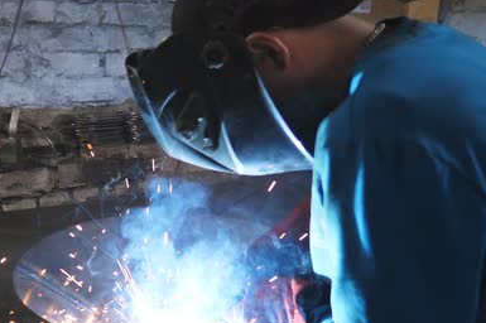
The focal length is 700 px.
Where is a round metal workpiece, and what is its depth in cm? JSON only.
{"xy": [154, 287], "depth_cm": 118.7}
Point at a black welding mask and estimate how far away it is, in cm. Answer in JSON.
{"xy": [212, 106], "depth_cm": 84.0}
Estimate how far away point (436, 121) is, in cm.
67.6
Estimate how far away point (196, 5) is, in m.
0.827
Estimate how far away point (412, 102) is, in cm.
68.4
